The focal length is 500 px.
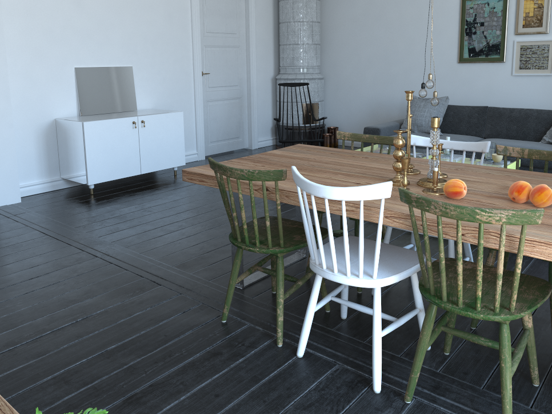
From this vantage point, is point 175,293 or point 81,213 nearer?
point 175,293

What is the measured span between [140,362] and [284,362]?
621 millimetres

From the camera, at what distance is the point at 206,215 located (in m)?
4.28

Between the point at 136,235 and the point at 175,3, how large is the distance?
335 cm

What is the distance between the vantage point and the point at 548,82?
560 centimetres

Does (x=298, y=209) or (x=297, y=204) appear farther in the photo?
(x=298, y=209)

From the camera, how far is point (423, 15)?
630 cm

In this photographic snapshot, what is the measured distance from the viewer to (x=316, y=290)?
87.1 inches

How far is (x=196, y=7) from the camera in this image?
607 centimetres

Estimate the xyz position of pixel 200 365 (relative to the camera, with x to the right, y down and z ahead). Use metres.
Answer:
(-0.32, 0.67, 2.24)

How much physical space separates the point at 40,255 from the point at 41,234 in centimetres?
47

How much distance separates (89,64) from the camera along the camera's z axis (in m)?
5.19

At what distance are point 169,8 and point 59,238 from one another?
3307 mm

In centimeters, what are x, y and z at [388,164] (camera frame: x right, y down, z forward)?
(60, -23, 270)

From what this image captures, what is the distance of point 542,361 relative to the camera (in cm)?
223

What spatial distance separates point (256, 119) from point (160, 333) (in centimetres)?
516

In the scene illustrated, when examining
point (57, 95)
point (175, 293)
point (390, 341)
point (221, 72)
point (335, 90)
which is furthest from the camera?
point (335, 90)

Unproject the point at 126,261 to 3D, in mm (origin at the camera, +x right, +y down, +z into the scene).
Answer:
(-973, 347, 3338)

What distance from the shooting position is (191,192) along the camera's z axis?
4995mm

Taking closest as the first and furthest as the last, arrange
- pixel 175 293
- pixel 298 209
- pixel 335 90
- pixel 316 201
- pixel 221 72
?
pixel 316 201 < pixel 175 293 < pixel 298 209 < pixel 221 72 < pixel 335 90

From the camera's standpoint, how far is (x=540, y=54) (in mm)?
5564

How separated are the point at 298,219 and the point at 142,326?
1220mm

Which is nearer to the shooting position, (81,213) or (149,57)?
(81,213)
